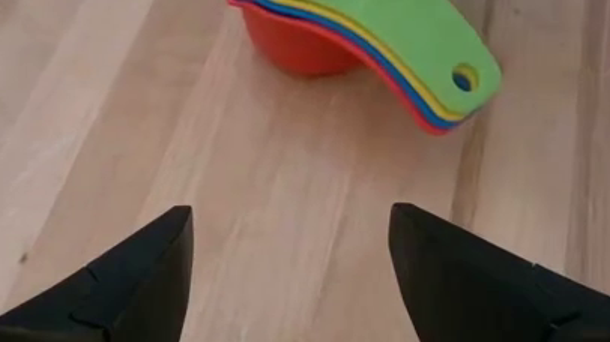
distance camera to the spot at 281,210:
9 inches.
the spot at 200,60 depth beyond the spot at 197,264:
2 inches.
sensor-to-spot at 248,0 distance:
8 inches.
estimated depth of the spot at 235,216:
9 inches.
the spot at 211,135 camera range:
10 inches.
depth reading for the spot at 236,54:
10 inches.
